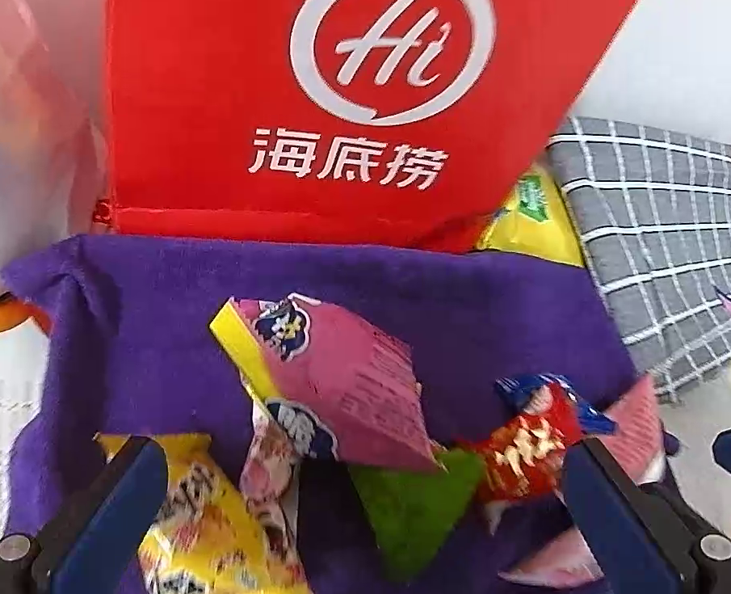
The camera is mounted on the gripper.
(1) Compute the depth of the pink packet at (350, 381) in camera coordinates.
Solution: 18.3 centimetres
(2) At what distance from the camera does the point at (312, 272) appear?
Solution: 26.4 centimetres
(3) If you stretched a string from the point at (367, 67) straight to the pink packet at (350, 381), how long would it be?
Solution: 12.4 centimetres
